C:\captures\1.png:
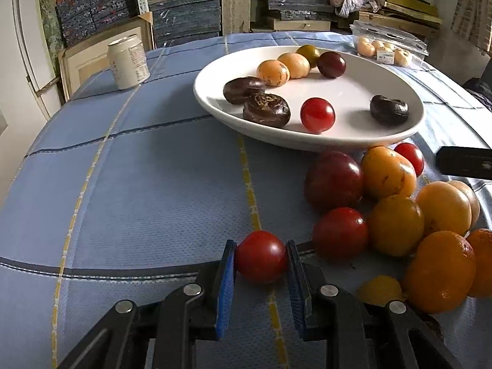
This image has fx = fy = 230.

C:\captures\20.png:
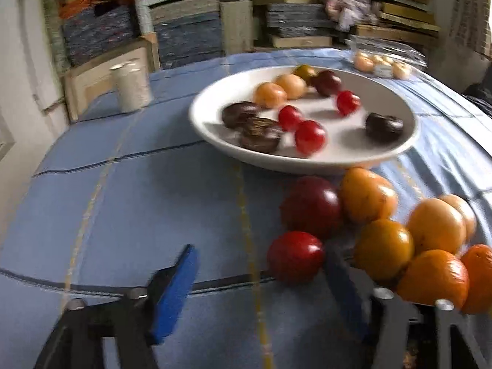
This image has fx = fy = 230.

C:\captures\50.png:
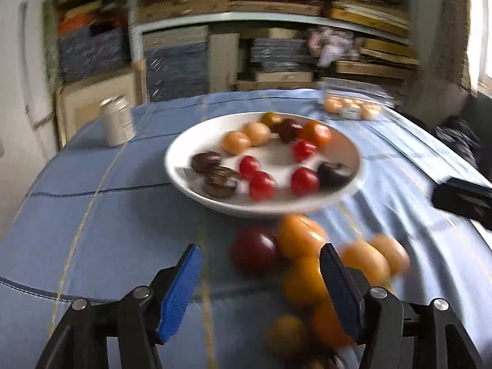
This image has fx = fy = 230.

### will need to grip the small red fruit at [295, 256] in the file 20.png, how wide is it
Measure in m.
About 0.029 metres, judging by the image.

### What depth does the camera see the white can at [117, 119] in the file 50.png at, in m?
Somewhere near 0.345 metres.

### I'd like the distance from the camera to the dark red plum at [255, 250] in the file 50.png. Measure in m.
Its depth is about 0.168 metres.

